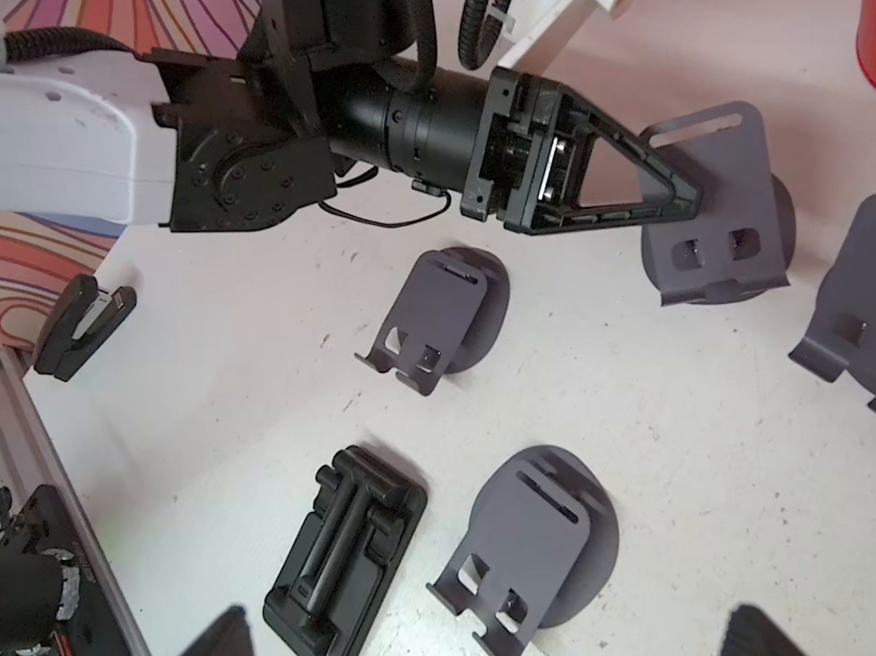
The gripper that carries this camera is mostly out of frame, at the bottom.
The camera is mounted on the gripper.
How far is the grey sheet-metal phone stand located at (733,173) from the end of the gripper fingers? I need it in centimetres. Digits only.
25.0
